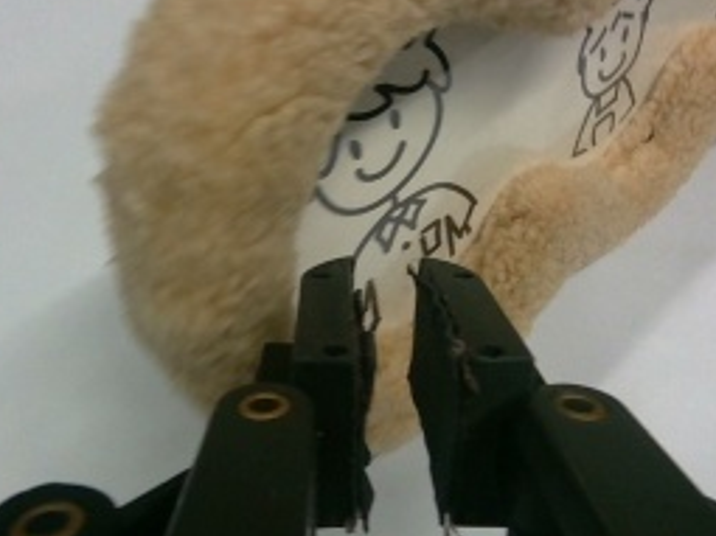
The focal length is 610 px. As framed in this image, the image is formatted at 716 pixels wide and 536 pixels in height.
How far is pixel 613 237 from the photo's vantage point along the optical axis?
18.6 cm

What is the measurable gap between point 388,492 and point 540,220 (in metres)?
0.080

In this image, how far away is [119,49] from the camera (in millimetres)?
258

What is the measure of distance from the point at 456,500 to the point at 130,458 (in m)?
0.113

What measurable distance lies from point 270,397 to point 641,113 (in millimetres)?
165

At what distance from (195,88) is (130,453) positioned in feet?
0.375

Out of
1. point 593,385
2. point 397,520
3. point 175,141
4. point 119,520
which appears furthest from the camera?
point 593,385

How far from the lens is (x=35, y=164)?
22.0cm

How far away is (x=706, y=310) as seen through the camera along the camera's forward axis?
192 millimetres

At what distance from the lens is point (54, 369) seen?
176 mm

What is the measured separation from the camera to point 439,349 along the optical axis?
89 millimetres

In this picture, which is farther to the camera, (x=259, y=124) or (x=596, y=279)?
(x=596, y=279)

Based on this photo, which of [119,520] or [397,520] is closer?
[119,520]

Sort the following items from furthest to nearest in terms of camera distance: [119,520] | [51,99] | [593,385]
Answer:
[51,99] → [593,385] → [119,520]

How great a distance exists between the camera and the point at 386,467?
162 mm

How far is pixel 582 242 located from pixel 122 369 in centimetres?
13.7

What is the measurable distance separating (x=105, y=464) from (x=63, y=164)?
0.117 meters

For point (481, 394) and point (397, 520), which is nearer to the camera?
point (481, 394)

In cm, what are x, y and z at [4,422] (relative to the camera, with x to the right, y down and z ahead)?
(-10.0, 4.4, 16.6)

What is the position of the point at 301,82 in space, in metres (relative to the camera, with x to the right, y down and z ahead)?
(-0.009, -0.030, 0.100)

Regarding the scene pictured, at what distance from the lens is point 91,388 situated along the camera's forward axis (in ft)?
0.565

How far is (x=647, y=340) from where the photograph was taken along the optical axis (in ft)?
0.608

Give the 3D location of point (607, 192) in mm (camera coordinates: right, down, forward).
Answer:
(70, -21, 176)
